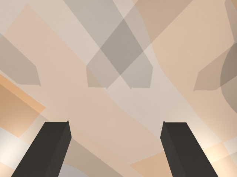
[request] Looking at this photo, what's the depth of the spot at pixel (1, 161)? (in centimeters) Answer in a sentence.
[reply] The camera is separated from the spot at pixel (1, 161) by 14.6 centimeters.
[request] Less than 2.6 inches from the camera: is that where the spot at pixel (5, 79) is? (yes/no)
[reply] no
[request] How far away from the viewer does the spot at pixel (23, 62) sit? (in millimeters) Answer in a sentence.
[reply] The camera is separated from the spot at pixel (23, 62) by 95 millimeters.
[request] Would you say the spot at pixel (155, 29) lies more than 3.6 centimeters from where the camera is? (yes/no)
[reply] yes
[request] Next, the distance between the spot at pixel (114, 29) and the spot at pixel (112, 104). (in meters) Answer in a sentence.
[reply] The distance of the spot at pixel (114, 29) from the spot at pixel (112, 104) is about 0.052 meters.
